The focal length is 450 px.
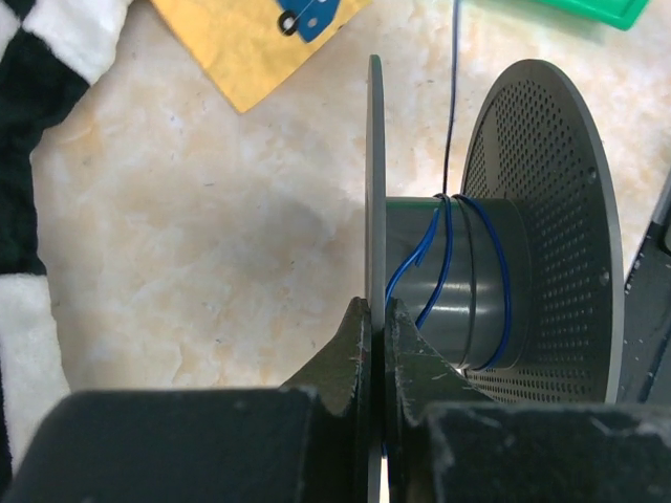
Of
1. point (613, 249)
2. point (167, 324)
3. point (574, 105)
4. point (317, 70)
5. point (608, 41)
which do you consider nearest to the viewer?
point (613, 249)

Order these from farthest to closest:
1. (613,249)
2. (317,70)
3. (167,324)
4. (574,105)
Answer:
(317,70) > (167,324) > (574,105) > (613,249)

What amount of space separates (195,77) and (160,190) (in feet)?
0.303

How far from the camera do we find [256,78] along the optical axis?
0.360 metres

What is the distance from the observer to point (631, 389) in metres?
0.390

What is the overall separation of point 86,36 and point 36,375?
0.201m

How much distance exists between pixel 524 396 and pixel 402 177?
244 millimetres

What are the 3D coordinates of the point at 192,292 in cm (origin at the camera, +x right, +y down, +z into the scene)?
(-10.3, 3.0, 34.0)

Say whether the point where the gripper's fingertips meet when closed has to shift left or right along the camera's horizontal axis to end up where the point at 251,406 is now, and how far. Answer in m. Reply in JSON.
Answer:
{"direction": "left", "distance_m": 0.021}

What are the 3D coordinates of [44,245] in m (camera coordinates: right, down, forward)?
(-0.197, -0.004, 0.327)

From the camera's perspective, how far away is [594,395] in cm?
12.1

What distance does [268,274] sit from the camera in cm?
35.1

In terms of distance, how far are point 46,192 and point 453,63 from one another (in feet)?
1.108

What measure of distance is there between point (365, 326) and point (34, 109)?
26.7 cm

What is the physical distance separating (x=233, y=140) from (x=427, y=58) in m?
0.185

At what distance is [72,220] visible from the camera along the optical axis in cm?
33.2

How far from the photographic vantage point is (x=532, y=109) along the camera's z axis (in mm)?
169

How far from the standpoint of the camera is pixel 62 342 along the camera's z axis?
1.058 feet

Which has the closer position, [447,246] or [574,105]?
[574,105]

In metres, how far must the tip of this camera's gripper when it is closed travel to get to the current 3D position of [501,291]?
0.052

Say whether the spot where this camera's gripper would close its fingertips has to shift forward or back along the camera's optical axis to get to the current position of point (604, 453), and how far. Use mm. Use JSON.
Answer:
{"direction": "back", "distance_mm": 119}

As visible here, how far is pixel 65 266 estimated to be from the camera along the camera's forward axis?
328 millimetres

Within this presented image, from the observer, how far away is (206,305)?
0.341m

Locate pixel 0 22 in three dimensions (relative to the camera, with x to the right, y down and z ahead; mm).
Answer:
(-167, -115, 243)

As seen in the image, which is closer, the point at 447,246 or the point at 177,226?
the point at 447,246

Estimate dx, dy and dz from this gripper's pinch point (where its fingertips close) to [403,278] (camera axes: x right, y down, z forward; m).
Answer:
(0.010, -0.009, 0.020)
